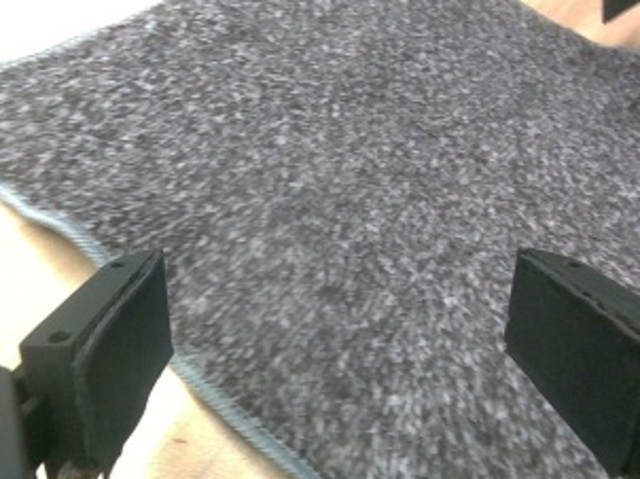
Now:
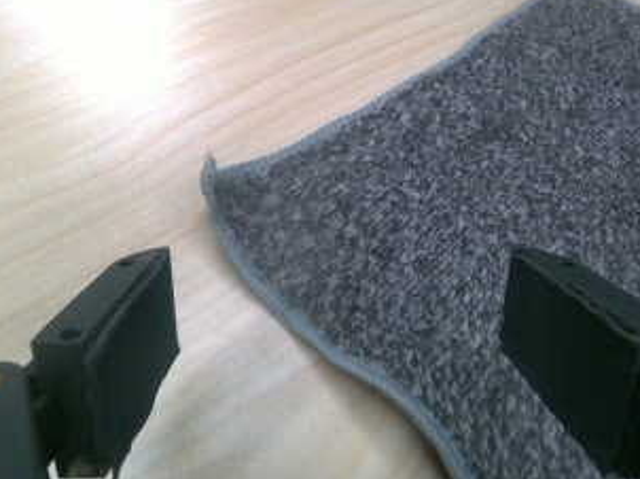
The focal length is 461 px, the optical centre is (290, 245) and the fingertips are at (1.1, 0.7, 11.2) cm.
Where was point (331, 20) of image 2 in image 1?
out of view
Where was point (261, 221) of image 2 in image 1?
out of view
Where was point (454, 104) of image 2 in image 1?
[202, 13]
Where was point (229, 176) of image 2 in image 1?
out of view
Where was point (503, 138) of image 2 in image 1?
[249, 40]
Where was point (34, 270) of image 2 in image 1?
out of view
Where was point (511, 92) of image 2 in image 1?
[268, 4]
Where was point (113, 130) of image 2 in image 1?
out of view
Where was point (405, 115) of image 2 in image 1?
[151, 23]
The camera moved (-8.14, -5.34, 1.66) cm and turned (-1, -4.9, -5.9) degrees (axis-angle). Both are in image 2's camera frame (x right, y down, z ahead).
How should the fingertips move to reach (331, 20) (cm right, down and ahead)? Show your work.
In image 1: out of view, so can't triangulate
Depth by eye: about 23.1 cm
Right of the camera = (x - centre x) * depth / focal length = (331 - 290) * 23.1 / 461 = 2.1 cm
Down from the camera = (y - centre y) * depth / focal length = (20 - 245) * 23.1 / 461 = -11.3 cm
Offset = (right, down, depth) - fingertips = (2.1, -11.3, 23.1) - (1.1, 0.7, 11.2) = (1.0, -12.0, 11.9) cm
Would closing now pinch that exact spot? no
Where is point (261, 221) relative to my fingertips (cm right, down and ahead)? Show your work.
In image 1: out of view, so can't triangulate
Depth by eye: about 15.7 cm
Right of the camera = (x - centre x) * depth / focal length = (261 - 290) * 15.7 / 461 = -1.0 cm
Down from the camera = (y - centre y) * depth / focal length = (221 - 245) * 15.7 / 461 = -0.8 cm
Offset = (right, down, depth) - fingertips = (-1.0, -0.8, 15.7) - (1.1, 0.7, 11.2) = (-2.1, -1.5, 4.5) cm
Would closing now pinch that exact spot? no
